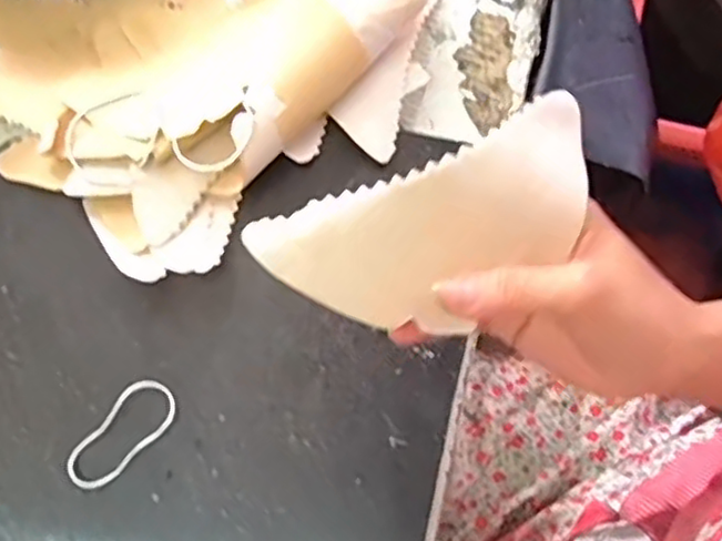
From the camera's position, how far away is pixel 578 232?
0.282 metres

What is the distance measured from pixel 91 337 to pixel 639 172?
0.356 metres

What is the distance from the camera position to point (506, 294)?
281mm

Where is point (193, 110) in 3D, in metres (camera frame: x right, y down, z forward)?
(-0.096, -0.092, 0.414)

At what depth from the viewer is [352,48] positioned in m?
0.425

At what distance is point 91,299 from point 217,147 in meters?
0.114

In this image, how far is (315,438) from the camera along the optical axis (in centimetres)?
39.5

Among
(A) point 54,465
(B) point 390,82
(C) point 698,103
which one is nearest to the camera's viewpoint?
(A) point 54,465

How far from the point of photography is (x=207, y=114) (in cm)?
41.1

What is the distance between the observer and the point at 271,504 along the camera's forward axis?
38.7 centimetres

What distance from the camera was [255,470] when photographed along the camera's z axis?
39.1 cm

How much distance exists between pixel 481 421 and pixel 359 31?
251mm

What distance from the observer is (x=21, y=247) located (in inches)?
16.61

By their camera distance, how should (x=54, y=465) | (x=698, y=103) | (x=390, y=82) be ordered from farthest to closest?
(x=698, y=103) → (x=390, y=82) → (x=54, y=465)

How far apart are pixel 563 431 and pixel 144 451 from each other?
253mm

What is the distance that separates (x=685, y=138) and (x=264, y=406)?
1.471ft

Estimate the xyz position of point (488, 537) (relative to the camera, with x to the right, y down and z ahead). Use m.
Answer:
(0.077, 0.161, 0.437)

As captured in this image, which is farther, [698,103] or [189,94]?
[698,103]

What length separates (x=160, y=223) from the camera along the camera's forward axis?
1.370 feet

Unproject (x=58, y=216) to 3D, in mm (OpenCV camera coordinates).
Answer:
(-178, -32, 425)

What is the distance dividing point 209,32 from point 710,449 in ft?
1.253

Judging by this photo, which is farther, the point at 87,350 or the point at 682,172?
the point at 682,172

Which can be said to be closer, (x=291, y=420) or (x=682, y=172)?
(x=291, y=420)
